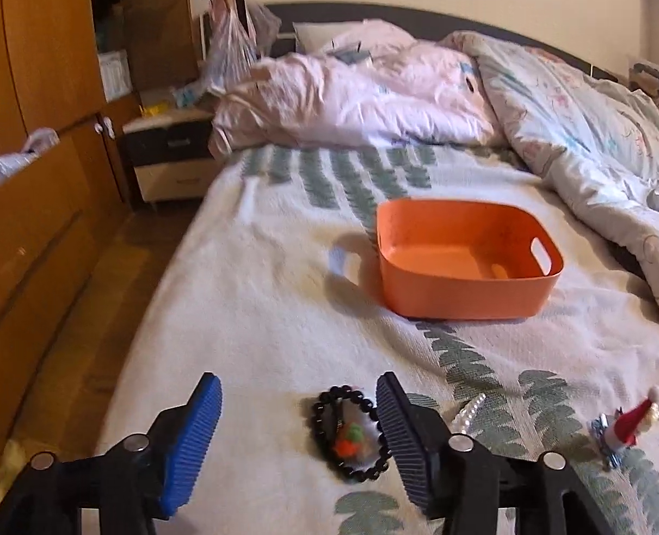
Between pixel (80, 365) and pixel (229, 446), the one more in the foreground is pixel (229, 446).
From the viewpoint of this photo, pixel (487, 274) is 38.4 cm away.
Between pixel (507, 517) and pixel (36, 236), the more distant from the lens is pixel (36, 236).
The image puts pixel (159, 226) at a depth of 125.1 cm.
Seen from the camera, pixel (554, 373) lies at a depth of 24.8 cm.
